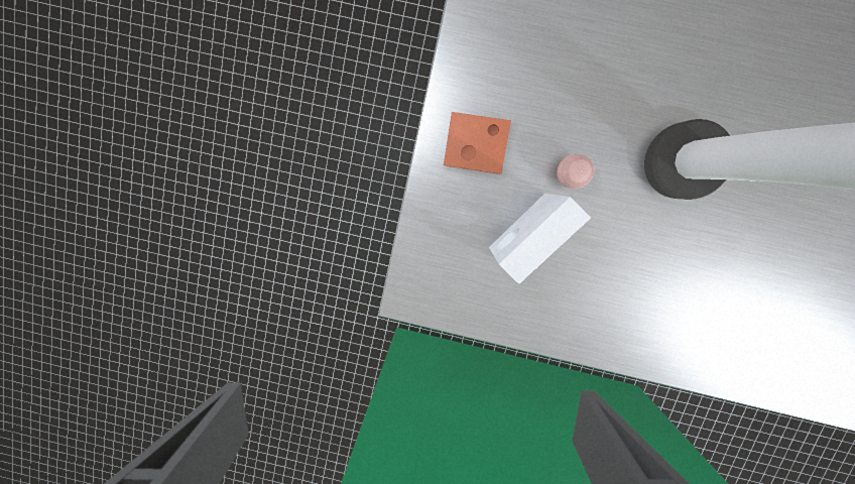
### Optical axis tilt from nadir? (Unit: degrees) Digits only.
11

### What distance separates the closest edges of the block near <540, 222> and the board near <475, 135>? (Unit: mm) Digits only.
56

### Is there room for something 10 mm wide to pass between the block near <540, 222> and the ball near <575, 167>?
yes

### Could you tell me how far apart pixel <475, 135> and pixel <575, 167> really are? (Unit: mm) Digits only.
119

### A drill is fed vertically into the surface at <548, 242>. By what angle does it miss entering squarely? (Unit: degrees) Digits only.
0

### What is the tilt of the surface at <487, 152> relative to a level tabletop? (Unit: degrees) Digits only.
0

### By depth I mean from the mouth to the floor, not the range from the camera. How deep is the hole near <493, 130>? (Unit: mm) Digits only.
8

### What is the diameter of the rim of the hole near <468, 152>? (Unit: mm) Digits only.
18

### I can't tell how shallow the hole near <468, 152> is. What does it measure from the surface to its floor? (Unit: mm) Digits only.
5

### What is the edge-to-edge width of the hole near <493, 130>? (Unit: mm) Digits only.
13

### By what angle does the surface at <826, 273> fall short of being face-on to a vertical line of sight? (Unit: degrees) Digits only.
0

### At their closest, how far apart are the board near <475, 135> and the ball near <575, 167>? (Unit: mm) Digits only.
63

